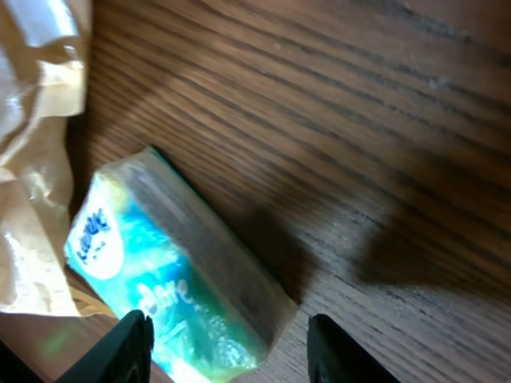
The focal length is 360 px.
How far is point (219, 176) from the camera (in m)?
0.114
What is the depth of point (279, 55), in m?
0.088
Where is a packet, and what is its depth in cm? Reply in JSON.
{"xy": [158, 256], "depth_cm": 10.6}
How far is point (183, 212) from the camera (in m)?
0.110
